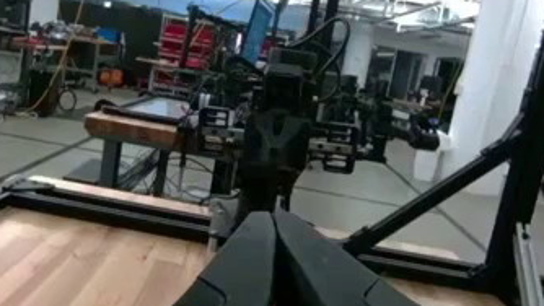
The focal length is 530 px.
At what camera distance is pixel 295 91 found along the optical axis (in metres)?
0.619

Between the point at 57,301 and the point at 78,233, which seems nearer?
the point at 57,301

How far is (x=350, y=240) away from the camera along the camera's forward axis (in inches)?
30.83

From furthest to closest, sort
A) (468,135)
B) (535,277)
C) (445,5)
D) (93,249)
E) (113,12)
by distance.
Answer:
1. (113,12)
2. (445,5)
3. (468,135)
4. (535,277)
5. (93,249)

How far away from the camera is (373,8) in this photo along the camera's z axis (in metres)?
5.406

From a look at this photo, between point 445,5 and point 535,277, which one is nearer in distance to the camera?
point 535,277

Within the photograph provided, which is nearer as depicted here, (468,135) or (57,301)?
(57,301)

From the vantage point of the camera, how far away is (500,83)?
15.348ft

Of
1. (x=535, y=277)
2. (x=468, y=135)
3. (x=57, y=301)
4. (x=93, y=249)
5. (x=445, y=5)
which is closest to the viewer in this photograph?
(x=57, y=301)

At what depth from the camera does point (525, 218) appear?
0.766 m

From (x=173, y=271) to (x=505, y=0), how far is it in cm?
470.5

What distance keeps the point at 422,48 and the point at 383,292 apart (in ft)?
18.746

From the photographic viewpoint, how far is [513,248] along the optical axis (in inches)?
30.32

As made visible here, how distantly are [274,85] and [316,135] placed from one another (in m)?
0.078

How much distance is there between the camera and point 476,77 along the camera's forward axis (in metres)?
4.773

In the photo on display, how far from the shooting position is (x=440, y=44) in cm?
546.6

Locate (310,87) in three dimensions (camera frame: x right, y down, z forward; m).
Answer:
(0.044, -0.080, 0.641)

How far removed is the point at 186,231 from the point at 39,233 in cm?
20.4

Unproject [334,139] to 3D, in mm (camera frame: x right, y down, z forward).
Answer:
(72, -17, 632)

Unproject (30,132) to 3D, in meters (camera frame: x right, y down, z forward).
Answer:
(-2.278, -0.192, 4.781)

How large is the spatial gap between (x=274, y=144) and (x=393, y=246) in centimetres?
38.3

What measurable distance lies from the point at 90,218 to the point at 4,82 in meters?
5.613

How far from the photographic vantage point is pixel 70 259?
0.623 meters
